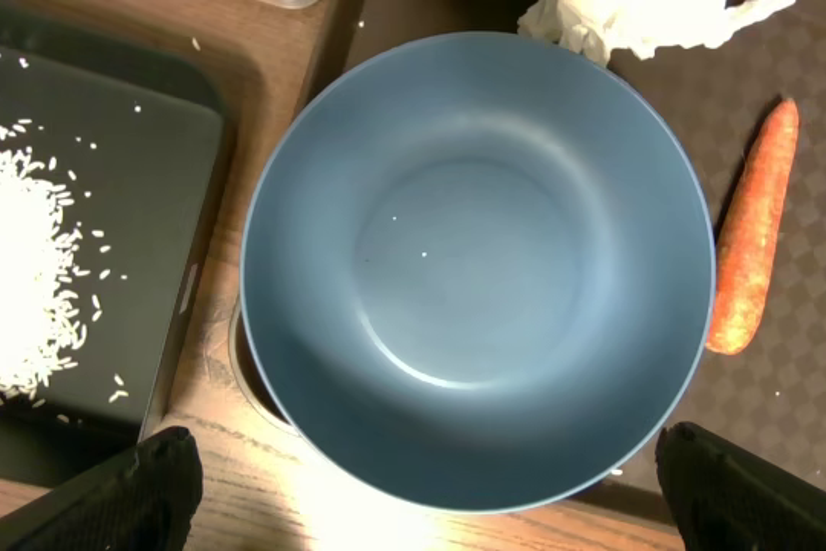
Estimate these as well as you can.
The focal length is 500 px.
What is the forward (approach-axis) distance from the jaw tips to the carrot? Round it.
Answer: around 16 cm
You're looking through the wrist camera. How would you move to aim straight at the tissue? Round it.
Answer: right 8 cm; up 7 cm
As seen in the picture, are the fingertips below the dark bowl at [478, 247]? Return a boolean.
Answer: true
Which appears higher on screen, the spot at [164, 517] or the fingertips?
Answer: the fingertips
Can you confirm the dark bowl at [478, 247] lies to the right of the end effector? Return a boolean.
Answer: true
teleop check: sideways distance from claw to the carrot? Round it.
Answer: right 16 cm
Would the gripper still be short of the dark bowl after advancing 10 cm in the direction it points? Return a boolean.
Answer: true
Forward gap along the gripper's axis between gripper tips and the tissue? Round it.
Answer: around 19 cm
